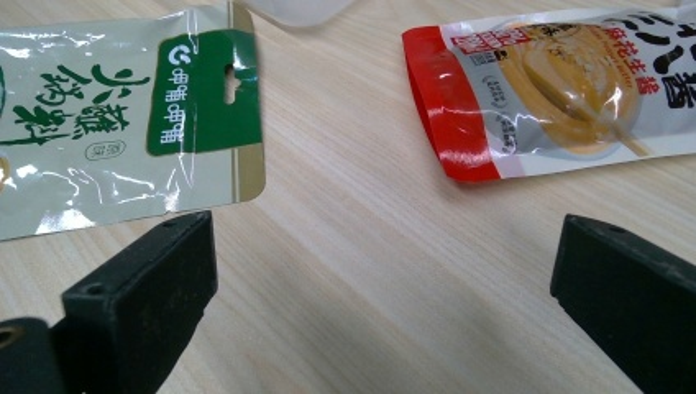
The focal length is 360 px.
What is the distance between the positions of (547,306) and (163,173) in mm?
157

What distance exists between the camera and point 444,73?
154mm

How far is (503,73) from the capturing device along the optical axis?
14.9 cm

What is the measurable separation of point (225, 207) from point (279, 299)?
0.147ft

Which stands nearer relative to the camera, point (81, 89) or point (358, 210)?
point (358, 210)

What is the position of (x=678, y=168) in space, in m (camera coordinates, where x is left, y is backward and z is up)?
(-0.132, -0.142, 0.011)

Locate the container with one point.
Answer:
[299,9]

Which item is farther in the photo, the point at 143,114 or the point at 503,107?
the point at 143,114

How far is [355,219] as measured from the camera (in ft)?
0.456

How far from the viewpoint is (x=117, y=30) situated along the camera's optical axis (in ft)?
0.608

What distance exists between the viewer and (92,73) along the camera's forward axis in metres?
0.175

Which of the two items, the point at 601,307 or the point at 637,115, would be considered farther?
the point at 637,115

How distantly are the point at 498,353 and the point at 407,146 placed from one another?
0.085 m

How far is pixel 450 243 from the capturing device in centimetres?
13.2

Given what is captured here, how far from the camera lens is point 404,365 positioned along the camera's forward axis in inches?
4.44

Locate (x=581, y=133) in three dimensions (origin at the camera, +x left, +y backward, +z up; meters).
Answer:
(-0.094, -0.142, 0.025)

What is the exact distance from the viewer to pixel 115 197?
14.7cm

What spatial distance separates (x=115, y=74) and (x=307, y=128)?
4.02 inches
